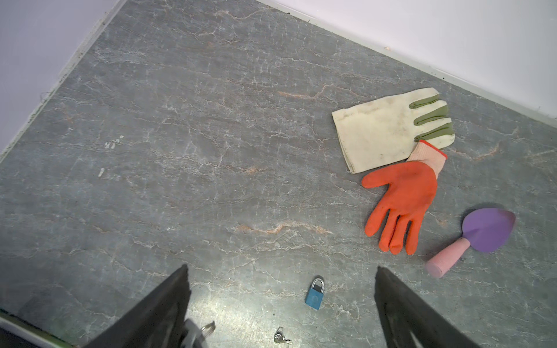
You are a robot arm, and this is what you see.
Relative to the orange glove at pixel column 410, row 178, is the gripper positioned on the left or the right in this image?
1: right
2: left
2: left
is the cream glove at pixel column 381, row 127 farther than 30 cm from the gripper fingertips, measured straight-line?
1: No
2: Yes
2: Yes
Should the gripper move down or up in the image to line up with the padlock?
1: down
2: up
1: down
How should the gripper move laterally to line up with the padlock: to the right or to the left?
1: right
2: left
1: right
